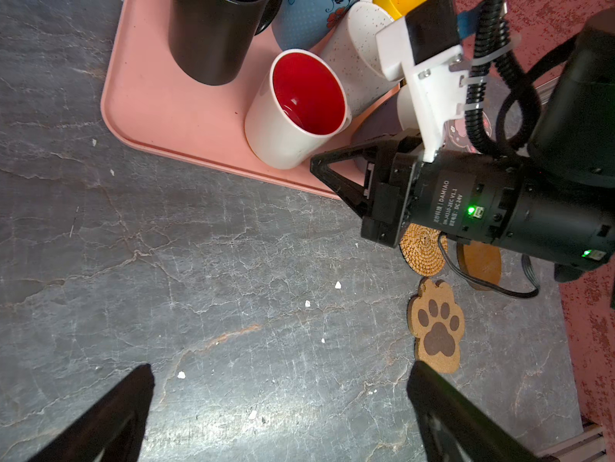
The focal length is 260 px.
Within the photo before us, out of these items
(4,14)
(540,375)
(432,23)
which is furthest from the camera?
(540,375)

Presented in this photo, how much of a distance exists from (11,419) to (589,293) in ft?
3.16

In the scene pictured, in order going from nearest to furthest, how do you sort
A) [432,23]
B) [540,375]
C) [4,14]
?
[432,23], [4,14], [540,375]

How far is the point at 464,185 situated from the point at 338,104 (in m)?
0.15

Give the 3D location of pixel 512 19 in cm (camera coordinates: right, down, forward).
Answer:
(40.3, -39.2, 56.0)

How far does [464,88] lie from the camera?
0.608ft

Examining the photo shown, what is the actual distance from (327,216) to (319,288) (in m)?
0.09

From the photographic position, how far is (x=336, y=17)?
0.961 ft

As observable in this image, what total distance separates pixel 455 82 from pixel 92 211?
0.30 metres

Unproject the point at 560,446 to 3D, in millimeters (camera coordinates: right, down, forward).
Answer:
(455, 364, 526)

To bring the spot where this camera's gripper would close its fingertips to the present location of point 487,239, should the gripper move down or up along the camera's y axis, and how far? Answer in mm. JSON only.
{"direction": "up", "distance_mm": 45}

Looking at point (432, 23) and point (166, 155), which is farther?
point (166, 155)

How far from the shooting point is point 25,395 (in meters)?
0.17

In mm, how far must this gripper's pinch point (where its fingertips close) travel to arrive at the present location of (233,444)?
207

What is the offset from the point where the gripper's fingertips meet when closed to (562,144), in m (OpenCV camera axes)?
(0.138, -0.091, 0.052)

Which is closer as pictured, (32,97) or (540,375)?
(32,97)

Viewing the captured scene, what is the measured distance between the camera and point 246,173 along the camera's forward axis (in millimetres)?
275

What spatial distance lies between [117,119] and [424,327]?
44.0 cm

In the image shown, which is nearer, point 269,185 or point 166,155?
point 166,155

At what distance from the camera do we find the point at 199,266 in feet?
0.81

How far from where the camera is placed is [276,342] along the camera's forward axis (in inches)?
10.85

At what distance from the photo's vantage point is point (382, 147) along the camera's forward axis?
0.20 meters

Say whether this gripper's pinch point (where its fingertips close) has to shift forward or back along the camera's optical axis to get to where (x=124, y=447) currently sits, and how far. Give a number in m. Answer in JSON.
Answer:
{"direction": "back", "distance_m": 0.018}

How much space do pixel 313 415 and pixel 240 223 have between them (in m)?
0.21

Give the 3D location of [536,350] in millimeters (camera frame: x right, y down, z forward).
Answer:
(426, 210, 540)

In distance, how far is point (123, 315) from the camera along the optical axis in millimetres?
208

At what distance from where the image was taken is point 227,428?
0.778 ft
